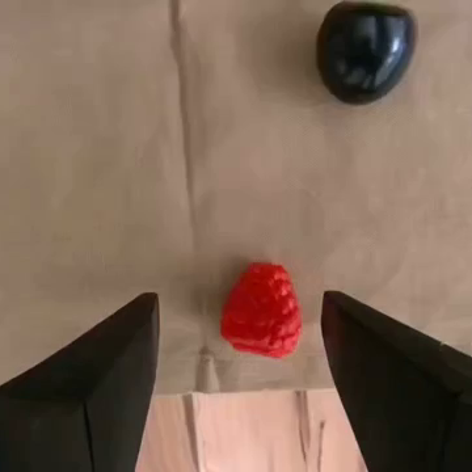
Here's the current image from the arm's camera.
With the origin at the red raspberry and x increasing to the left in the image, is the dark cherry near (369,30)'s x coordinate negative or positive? negative
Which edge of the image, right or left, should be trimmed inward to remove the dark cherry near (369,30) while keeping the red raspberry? right
